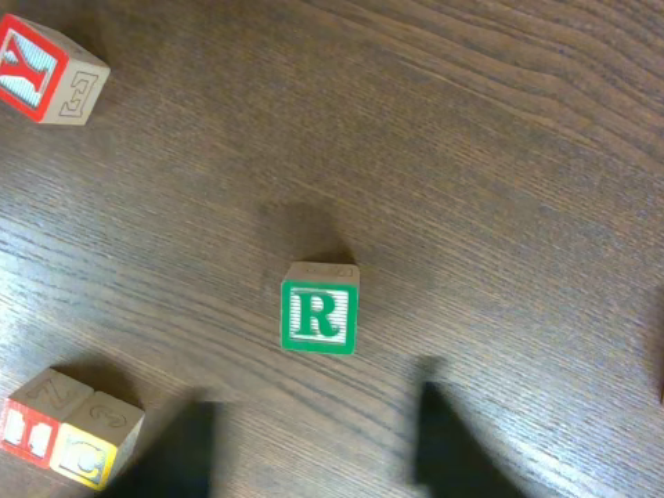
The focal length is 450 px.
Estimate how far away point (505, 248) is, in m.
0.189
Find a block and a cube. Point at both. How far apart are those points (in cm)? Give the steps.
Block: pixel (42, 75), depth ≈ 17.1 cm
Cube: pixel (51, 394), depth ≈ 22.4 cm
Difference in the image plane ≈ 14.2 cm
Depth difference = 22.4 - 17.1 = 5.3 cm
Distance = sqrt(difference in the image plane^2 + depth difference^2) = sqrt(14.2^2 + 5.3^2) = 15.2 cm
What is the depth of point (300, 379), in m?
0.219
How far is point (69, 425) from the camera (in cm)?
21.1
